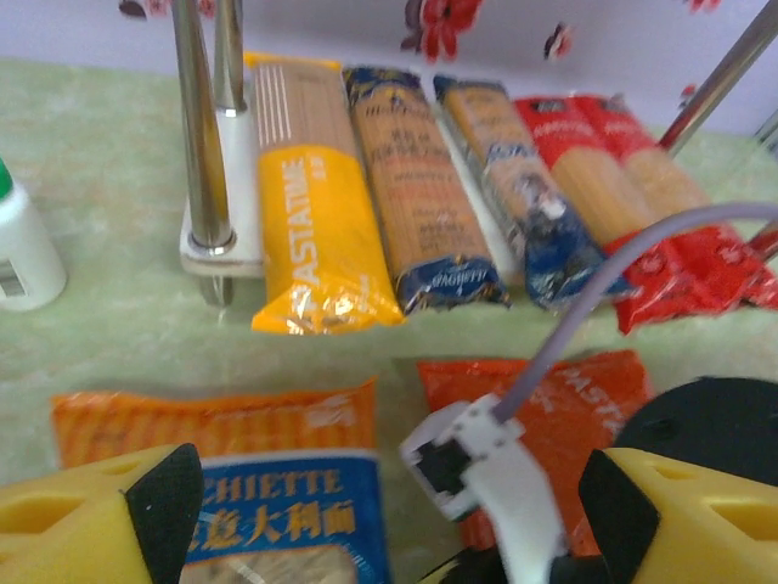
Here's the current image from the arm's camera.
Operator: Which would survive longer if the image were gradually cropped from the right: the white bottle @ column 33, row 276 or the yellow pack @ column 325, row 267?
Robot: The white bottle.
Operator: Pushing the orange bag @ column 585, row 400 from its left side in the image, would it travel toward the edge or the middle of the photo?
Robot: The edge.
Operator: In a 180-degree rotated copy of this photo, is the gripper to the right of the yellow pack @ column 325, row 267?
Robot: No.
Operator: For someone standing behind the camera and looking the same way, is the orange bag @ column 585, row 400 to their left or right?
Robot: Right.
